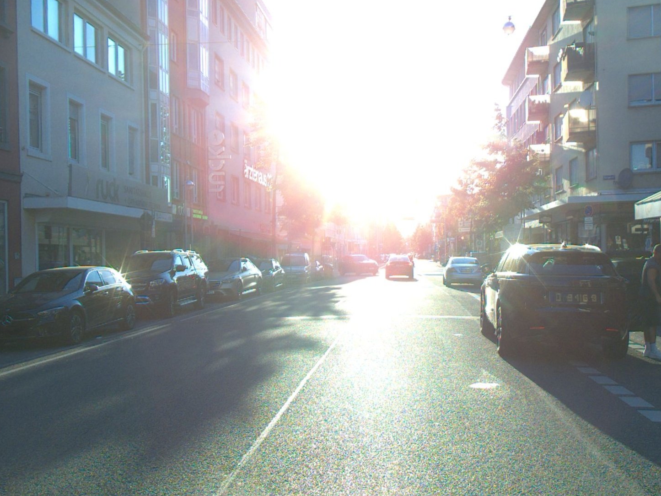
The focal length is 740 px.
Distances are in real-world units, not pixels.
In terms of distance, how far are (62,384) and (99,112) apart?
714 inches

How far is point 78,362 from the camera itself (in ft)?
38.1

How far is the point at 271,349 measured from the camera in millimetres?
11955

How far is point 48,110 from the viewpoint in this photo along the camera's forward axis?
22.6 metres

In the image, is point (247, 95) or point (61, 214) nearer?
point (61, 214)

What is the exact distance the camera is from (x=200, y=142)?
125ft

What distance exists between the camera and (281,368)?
10.1 meters

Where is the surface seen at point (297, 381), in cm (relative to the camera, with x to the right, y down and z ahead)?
(-39, 150, 875)

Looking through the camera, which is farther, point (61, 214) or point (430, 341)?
point (61, 214)

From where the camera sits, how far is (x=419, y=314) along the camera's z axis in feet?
60.0

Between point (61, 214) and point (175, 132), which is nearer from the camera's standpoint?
point (61, 214)

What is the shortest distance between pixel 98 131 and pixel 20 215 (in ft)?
19.7

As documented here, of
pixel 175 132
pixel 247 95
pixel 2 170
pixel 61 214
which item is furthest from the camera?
pixel 247 95

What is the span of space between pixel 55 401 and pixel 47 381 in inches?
65.3

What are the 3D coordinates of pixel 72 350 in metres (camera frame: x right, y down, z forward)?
(-4.63, 1.75, 13.52)

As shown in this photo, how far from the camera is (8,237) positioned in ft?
66.7

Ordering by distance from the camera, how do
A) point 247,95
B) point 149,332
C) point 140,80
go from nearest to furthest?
point 149,332 < point 140,80 < point 247,95

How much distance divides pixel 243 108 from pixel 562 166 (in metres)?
20.4

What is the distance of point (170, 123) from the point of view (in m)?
32.3

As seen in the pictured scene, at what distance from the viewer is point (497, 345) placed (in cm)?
1233

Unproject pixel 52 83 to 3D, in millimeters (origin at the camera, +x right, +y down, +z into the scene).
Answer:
(-8408, -4755, 22864)

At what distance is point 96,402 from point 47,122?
16341 millimetres

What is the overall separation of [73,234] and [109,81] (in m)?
6.22
